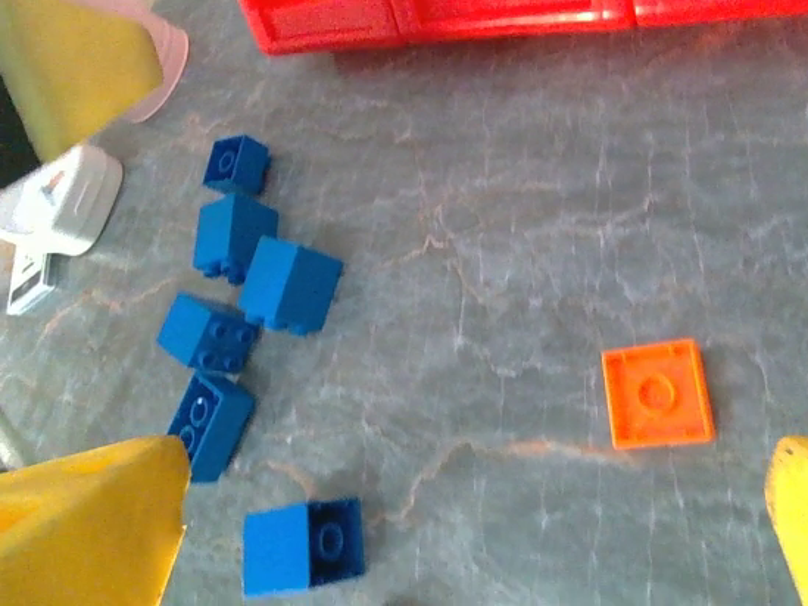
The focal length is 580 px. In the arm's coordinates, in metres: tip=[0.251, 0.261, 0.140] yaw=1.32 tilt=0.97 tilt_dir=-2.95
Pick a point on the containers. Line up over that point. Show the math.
Containers: at (501, 5)
Spot straight below the gripper: (680, 472)
Error right in the image: about -0.040 m
Error up in the image: about 0.190 m
Image right, in the arm's axes = (cos(yaw), sin(yaw)) = (cos(1.32), sin(1.32)) = (0.248, 0.969)
Image up, in the arm's axes = (-sin(yaw), cos(yaw)) = (-0.969, 0.248)
Move = error right * image right + error up * image up = -0.040 * (0.248, 0.969) + 0.190 * (-0.969, 0.248) = (-0.194, 0.008) m
Target = tip + move = (0.251, 0.261) + (-0.194, 0.008) = (0.057, 0.269) m
Length of the move = sqrt((-0.194)^2 + 0.008^2) = 0.194 m
Already lined up (within 0.02 m)? 0.194 >= 0.02, so no
